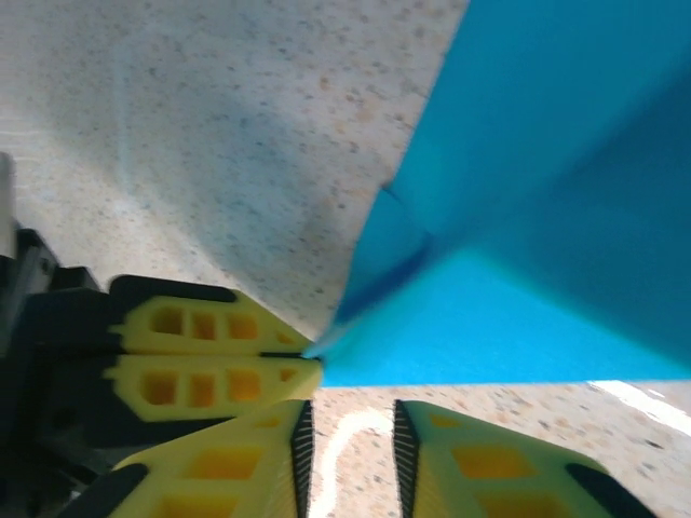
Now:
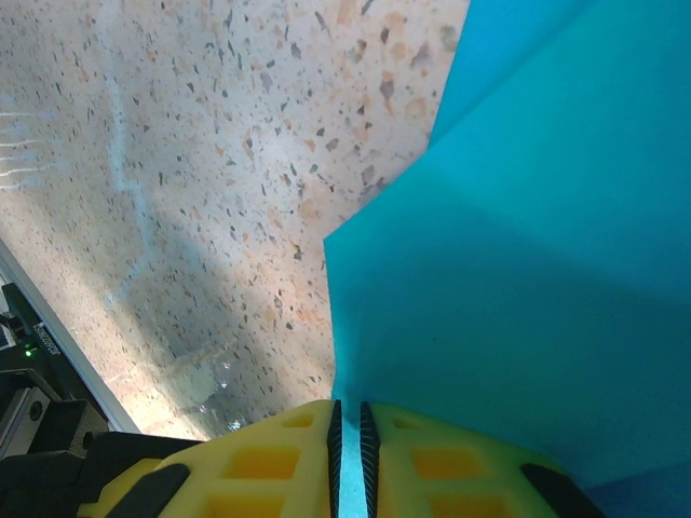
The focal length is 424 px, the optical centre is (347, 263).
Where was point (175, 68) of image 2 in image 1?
[271, 40]
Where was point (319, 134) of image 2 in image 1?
[375, 65]
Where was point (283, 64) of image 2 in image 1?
[355, 27]
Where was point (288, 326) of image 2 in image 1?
[341, 206]
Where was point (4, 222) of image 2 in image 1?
[40, 212]
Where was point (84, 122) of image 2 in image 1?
[173, 94]
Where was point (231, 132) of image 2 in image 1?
[311, 76]
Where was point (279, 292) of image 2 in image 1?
[336, 182]
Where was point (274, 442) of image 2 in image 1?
on the gripper
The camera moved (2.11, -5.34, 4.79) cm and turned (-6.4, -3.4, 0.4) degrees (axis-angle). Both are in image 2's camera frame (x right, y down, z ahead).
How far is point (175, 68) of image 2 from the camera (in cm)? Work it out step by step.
Same point in image 1: (271, 40)
Lens distortion: small
With the camera's turn undone = (271, 40) rotated by (6.4, 3.4, -0.4) degrees = (291, -22)
Shift in x = 291 - 175 = 116 px
Pixels from centre = 291 - 347 = -56 px
Depth = (focal length · move right - pixels from centre · move ahead) / shift = (424 · 2.11 - (-56) · 4.79) / 116 = (894.64 - (-268.24)) / 116 = 1162.88 / 116 = 10.0 cm
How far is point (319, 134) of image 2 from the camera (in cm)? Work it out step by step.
Same point in image 1: (375, 65)
Lens distortion: small
With the camera's turn undone = (375, 65) rotated by (6.4, 3.4, -0.4) degrees = (401, 2)
Shift in y = 2 - 134 = -132 px
Pixels from centre = 2 - 263 = -261 px
Depth = (focal length · move down - pixels from centre · move ahead) / shift = (424 · (-5.34) - (-261) · 4.79) / (-132) = (-2264.16 - (-1250.19)) / (-132) = -1013.97 / (-132) = 7.7 cm
